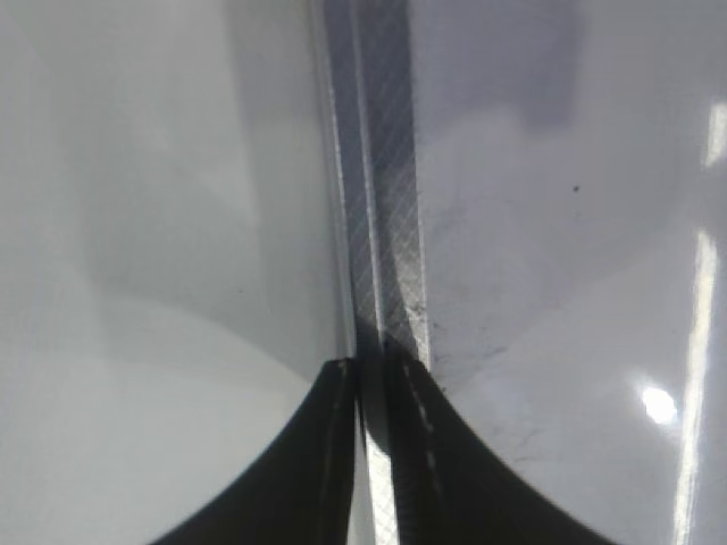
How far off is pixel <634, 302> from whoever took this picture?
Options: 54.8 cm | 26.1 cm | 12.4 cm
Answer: 12.4 cm
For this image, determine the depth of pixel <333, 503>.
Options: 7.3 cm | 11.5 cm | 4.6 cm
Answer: 7.3 cm
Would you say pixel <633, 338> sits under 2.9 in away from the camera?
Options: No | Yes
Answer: No
